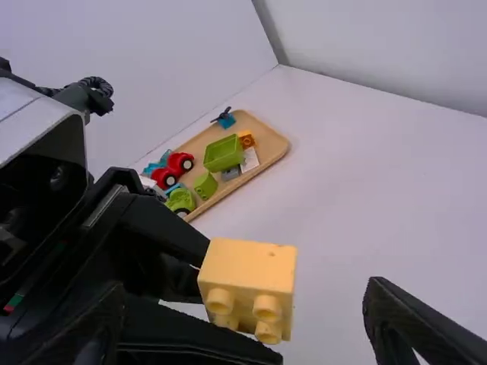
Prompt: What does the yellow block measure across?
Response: Approximately 0.032 m.

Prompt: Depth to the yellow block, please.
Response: Approximately 0.103 m.

